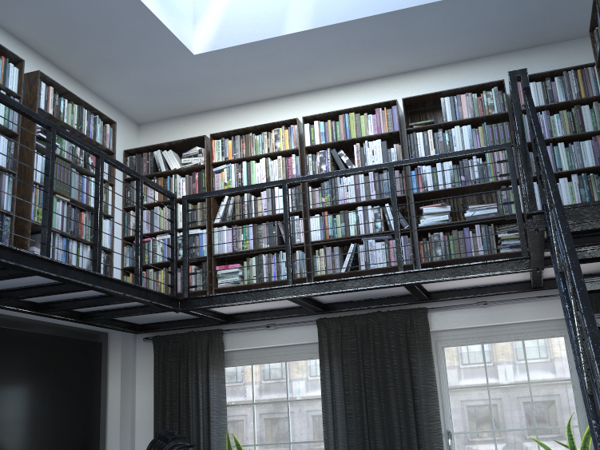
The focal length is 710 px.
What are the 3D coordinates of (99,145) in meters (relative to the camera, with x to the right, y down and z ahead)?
(-1.66, -0.66, 5.89)

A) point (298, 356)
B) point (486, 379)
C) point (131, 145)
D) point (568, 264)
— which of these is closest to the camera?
point (568, 264)

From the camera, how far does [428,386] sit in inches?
219

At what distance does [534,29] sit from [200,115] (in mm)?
3193

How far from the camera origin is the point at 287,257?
5.29m

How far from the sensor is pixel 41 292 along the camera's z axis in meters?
4.59

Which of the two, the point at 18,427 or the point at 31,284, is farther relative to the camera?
the point at 18,427

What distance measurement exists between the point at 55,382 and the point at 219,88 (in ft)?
9.44

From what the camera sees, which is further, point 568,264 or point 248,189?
point 248,189

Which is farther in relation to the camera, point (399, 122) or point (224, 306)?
point (399, 122)

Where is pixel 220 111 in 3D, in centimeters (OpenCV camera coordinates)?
(-78, -111, 690)

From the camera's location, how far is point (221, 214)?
632cm

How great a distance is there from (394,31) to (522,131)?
219 cm

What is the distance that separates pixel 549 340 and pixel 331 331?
5.72 feet

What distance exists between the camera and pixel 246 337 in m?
6.25

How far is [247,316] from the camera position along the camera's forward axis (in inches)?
246

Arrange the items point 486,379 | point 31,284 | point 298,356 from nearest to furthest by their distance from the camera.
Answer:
point 31,284 → point 486,379 → point 298,356

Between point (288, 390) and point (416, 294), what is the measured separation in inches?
59.3

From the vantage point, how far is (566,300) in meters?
2.89

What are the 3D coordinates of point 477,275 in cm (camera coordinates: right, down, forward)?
(121, 34, 480)

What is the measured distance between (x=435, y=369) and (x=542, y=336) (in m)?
0.90

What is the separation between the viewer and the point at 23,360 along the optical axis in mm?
5282

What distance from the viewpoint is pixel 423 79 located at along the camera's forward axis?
6.30 m
